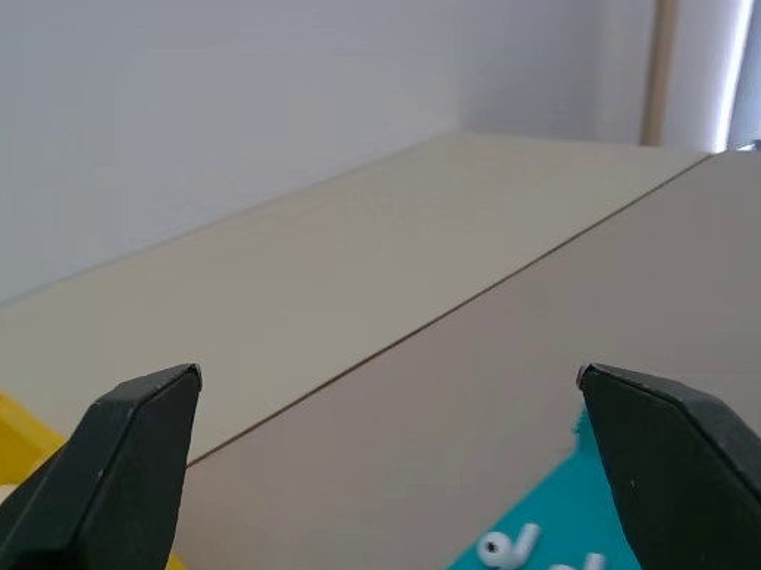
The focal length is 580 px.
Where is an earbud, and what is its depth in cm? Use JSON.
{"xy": [497, 551], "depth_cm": 24.6}
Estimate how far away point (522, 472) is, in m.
0.295
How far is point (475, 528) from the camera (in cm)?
26.9
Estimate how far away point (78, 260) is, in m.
0.629
